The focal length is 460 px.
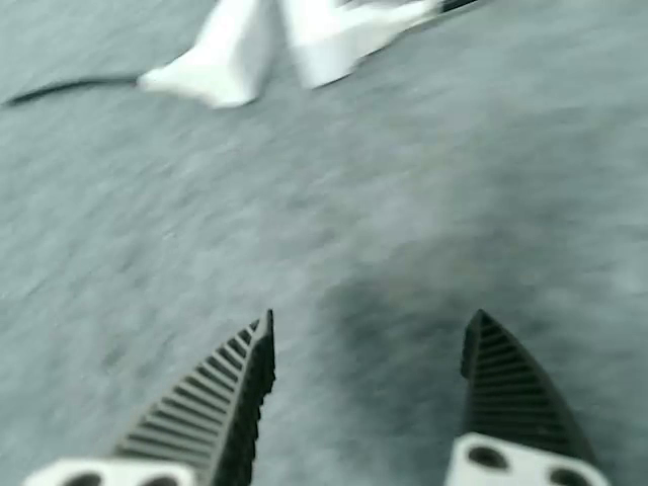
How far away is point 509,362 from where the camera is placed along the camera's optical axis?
10.1 cm

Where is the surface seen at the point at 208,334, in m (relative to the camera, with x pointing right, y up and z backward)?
(-0.036, -0.031, -0.157)

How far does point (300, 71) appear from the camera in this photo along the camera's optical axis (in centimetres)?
17.0

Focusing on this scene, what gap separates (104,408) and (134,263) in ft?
0.170

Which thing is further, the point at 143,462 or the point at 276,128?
the point at 276,128

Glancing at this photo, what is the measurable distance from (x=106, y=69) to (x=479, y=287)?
195mm

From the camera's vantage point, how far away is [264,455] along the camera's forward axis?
0.144 m

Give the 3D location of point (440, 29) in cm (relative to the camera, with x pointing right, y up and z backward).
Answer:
(4.4, 7.4, -15.9)

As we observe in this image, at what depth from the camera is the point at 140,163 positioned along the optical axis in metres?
0.185

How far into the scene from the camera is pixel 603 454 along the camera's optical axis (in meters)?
0.123

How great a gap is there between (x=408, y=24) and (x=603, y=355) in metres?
0.123

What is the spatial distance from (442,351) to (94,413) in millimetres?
121

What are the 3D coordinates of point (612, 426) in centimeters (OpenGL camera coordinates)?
(8.1, -5.0, -12.4)

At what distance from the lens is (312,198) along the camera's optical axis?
156 mm

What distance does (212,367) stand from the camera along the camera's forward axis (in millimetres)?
102

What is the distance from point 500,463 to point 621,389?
0.077 metres

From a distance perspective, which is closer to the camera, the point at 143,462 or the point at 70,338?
the point at 143,462

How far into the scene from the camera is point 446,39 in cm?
15.7

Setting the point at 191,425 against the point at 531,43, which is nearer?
the point at 191,425

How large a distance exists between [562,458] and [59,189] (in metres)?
0.200

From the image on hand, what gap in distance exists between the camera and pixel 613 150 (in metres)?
0.138
